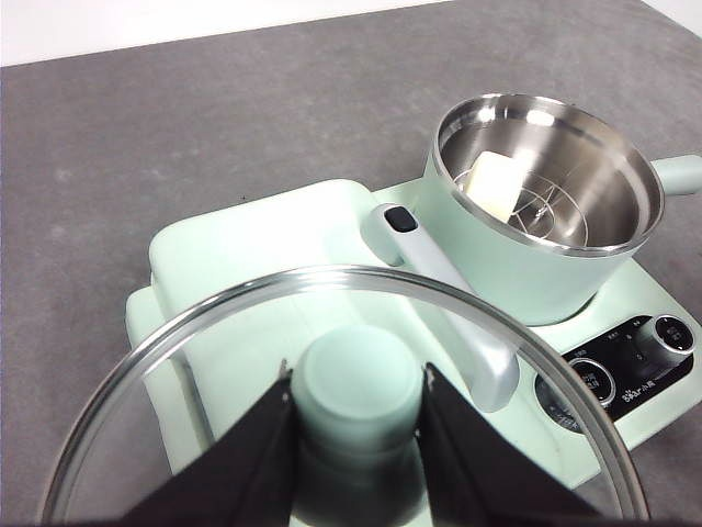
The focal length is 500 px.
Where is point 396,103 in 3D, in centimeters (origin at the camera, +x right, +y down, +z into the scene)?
(4.5, -19.3, 60.1)

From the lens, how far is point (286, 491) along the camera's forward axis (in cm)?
9.8

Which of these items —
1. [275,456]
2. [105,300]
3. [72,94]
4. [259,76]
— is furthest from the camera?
[259,76]

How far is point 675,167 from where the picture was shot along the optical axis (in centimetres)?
39.3

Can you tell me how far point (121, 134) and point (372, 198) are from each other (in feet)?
0.970

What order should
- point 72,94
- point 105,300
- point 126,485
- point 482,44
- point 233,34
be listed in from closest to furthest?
point 126,485 → point 105,300 → point 72,94 → point 233,34 → point 482,44

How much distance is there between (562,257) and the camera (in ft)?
0.978

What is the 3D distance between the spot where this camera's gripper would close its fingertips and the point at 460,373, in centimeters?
17.0

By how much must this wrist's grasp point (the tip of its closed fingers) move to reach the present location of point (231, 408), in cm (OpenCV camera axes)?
(-6.7, 4.9, 13.0)

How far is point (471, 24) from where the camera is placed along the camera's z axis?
0.750 metres

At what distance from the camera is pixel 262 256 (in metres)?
0.326

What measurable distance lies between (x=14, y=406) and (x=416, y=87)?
52.9 cm

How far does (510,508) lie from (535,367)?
0.376ft

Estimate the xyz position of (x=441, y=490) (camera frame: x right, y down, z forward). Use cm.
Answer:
(1.5, 4.1, 9.0)

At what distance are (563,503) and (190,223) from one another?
30.7 cm

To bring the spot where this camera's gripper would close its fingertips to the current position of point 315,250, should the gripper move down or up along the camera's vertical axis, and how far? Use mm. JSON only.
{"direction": "up", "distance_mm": 36}

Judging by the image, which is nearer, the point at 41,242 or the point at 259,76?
the point at 41,242

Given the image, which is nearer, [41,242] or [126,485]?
[126,485]

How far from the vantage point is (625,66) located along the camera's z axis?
28.70 inches

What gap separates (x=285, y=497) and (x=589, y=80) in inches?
29.21

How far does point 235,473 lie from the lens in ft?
0.253

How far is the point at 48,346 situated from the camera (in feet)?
1.183

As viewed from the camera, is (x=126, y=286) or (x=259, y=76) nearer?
(x=126, y=286)

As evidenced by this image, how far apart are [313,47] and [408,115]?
0.176 m

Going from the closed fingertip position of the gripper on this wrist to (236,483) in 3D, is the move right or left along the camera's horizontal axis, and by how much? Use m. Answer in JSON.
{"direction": "left", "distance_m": 0.018}

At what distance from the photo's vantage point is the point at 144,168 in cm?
48.3

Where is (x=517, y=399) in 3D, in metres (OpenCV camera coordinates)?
(0.090, 0.077, 0.286)
